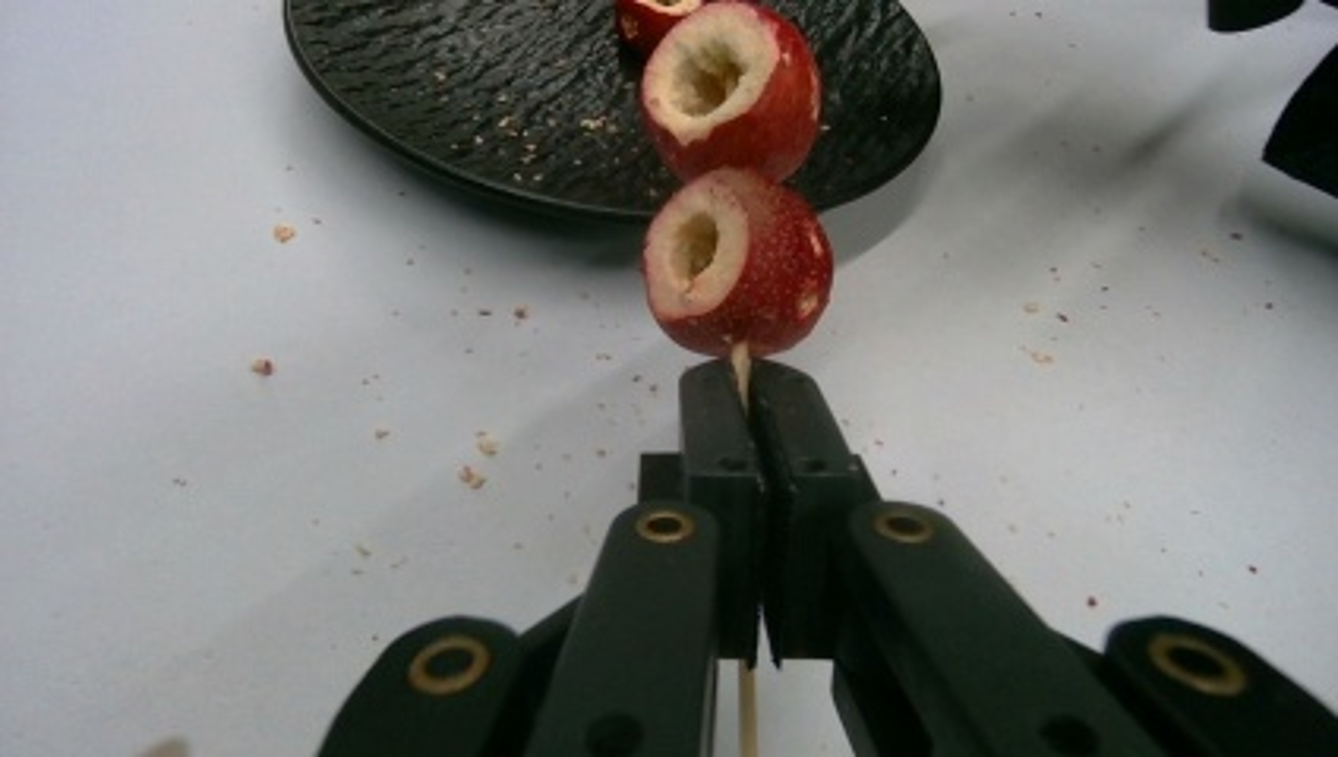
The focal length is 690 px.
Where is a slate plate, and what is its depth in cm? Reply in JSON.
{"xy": [484, 86], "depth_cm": 20.3}
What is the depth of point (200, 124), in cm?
19.3
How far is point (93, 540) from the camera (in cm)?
12.5
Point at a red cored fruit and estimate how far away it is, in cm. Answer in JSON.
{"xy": [736, 260], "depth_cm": 8.7}
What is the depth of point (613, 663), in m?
0.053
